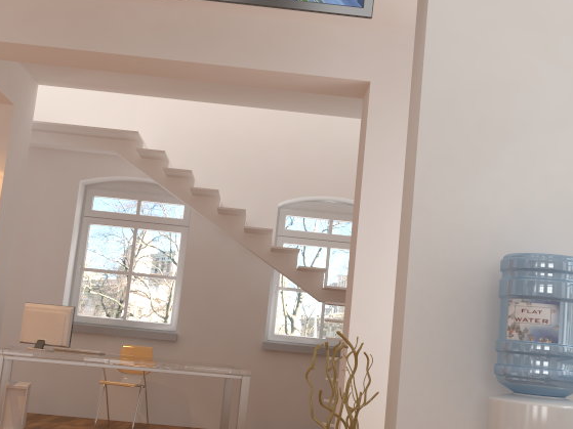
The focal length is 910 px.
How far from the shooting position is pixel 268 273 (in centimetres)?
1044

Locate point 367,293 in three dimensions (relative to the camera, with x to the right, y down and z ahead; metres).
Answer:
(0.58, 0.56, 6.49)

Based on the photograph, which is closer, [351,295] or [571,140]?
[571,140]

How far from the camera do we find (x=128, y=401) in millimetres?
10209

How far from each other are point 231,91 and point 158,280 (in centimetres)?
432

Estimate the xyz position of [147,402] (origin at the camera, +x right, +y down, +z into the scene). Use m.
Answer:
(-1.45, 1.96, 9.59)

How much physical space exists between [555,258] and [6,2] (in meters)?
4.71

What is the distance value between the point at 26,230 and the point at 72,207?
0.57 metres

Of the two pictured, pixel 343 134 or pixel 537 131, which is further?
pixel 343 134

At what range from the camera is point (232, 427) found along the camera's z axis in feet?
33.5

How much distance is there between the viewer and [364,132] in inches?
267

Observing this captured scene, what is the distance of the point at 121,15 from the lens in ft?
22.0

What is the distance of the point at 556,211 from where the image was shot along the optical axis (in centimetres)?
412

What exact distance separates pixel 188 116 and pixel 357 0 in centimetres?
668

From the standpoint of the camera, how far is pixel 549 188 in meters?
4.13

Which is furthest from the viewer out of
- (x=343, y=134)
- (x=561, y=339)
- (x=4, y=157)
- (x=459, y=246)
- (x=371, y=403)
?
(x=343, y=134)

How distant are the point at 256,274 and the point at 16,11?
15.2 ft

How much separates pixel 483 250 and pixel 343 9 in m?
1.27

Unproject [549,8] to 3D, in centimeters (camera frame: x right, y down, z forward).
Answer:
(125, -98, 425)

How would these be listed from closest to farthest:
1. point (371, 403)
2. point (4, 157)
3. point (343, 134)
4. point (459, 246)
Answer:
point (459, 246), point (371, 403), point (4, 157), point (343, 134)

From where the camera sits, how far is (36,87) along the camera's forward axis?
9.34 metres

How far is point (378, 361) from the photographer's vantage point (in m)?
6.43
